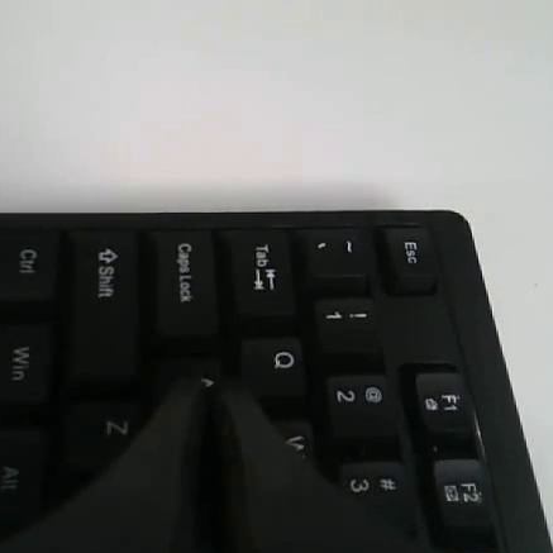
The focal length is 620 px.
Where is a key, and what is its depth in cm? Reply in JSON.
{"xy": [104, 338], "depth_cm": 14.0}
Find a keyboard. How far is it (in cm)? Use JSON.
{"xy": [53, 329], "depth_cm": 14.1}
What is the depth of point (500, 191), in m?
0.19
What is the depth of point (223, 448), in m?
0.09
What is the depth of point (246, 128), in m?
0.19
